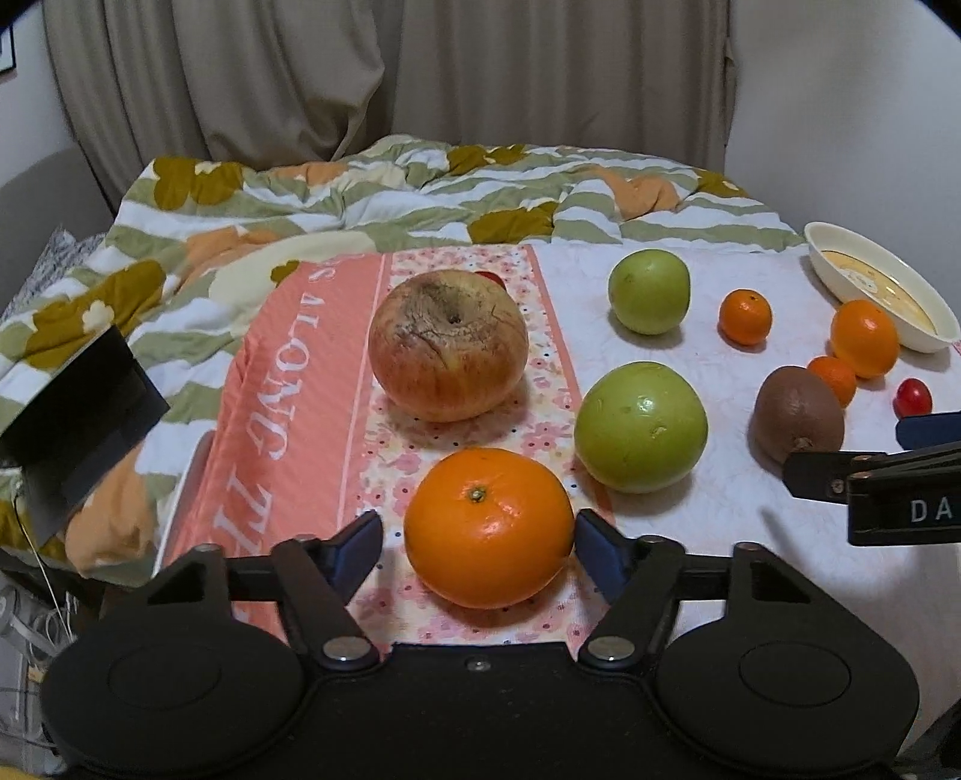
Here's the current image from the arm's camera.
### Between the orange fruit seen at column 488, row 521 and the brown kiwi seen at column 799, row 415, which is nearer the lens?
orange fruit

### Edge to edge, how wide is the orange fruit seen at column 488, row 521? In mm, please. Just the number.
55

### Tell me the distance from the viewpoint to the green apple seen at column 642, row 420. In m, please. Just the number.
0.161

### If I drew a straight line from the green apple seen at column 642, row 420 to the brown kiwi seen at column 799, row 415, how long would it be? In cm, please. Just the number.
8.8

